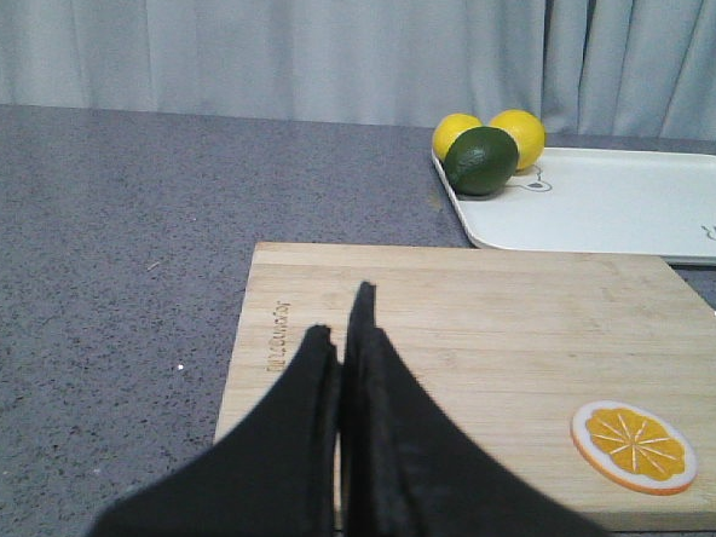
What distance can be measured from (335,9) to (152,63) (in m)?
0.248

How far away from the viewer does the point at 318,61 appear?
771 millimetres

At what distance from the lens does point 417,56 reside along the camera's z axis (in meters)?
0.772

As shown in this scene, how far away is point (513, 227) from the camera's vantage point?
1.834 feet

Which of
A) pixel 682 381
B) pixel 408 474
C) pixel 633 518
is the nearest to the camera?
pixel 408 474

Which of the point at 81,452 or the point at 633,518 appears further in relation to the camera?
the point at 81,452

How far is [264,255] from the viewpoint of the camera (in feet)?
1.483

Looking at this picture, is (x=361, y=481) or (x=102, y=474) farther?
(x=102, y=474)

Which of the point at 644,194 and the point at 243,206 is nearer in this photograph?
the point at 243,206

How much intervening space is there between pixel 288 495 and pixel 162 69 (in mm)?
797

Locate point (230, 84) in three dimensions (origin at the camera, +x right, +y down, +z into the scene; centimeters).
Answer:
(-17.1, -24.7, 78.1)

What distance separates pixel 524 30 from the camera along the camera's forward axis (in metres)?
0.747

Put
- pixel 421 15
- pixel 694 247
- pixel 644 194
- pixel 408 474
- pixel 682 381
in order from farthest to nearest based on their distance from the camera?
1. pixel 421 15
2. pixel 644 194
3. pixel 694 247
4. pixel 682 381
5. pixel 408 474

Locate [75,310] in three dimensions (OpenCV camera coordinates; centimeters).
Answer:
(-19.2, 2.8, 40.7)

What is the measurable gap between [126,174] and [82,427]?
35.9 cm

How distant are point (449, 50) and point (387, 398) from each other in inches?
29.65

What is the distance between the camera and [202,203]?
56.5 cm

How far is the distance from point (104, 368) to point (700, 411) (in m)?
0.341

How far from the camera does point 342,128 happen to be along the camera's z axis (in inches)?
31.44

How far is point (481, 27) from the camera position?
29.88 inches

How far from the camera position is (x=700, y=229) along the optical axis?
0.583 m

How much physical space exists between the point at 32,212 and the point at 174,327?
229 millimetres

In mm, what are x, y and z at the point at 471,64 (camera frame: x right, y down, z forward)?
(151, -273, 783)
